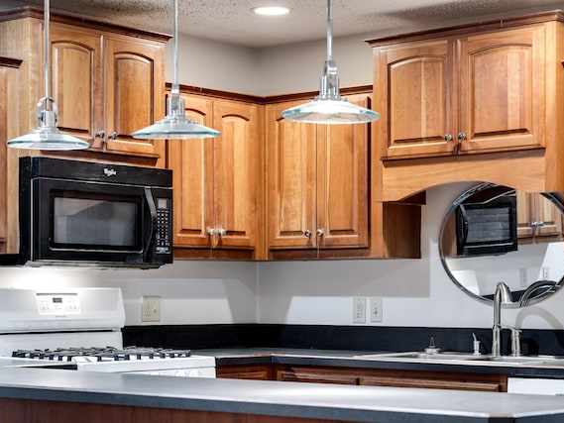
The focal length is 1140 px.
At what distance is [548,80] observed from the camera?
4.66m

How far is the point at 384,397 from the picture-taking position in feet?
8.73

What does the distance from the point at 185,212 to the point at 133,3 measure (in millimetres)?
1001

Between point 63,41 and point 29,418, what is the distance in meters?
2.01

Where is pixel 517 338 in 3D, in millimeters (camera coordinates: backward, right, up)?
(-5008, 1030, -554)

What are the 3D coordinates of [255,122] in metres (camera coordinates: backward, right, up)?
(-5.73, -0.13, 0.45)

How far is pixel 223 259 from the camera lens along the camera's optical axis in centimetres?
553

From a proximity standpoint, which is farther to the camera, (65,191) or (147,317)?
(147,317)

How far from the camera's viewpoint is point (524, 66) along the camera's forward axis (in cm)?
474

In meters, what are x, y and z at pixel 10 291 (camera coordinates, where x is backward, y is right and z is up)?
(-4.81, -1.15, -0.34)

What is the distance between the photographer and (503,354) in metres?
5.10

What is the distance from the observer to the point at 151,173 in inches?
199

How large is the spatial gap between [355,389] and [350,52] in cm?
313

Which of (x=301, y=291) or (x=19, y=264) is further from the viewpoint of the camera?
(x=301, y=291)

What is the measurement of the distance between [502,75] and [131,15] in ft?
5.70

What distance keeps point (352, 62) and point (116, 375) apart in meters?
2.77

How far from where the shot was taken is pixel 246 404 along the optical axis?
2.65 meters

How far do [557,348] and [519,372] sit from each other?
1.81ft

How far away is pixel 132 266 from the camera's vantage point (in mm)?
5138

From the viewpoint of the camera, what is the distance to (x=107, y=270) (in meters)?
5.42
